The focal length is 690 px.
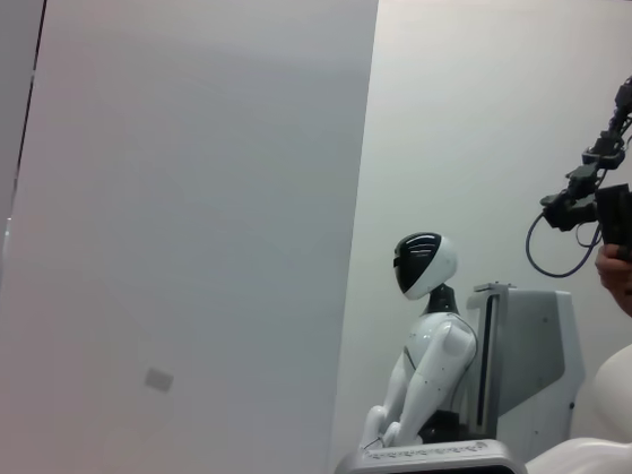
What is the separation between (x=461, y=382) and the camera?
1999 mm

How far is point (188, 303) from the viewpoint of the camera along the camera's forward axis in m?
0.783

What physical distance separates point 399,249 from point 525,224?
845 millimetres

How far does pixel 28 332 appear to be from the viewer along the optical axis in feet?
2.529

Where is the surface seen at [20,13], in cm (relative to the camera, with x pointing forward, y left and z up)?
(77.6, 33.1, 25.2)

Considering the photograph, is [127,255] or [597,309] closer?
[127,255]

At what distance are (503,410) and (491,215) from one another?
0.979m

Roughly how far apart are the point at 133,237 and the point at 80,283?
8.0 cm

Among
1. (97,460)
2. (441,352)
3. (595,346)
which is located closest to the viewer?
(97,460)

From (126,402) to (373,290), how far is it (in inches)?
75.87

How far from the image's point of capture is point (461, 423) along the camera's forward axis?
6.585ft

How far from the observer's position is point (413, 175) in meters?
2.716

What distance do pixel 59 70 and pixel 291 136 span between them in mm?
280

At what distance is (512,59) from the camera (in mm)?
2848

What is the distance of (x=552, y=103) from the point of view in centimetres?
281.7

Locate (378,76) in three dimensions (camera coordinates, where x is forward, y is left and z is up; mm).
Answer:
(2784, -247, 641)

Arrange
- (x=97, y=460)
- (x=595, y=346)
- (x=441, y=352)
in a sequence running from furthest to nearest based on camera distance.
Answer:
(x=595, y=346) → (x=441, y=352) → (x=97, y=460)

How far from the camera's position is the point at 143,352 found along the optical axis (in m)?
0.775

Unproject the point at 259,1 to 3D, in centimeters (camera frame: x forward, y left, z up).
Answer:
(82.3, 6.7, 27.8)

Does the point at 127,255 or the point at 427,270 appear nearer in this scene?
the point at 127,255

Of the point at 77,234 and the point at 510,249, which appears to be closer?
the point at 77,234

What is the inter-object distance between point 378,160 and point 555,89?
0.778 meters

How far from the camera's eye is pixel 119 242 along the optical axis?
0.787 meters
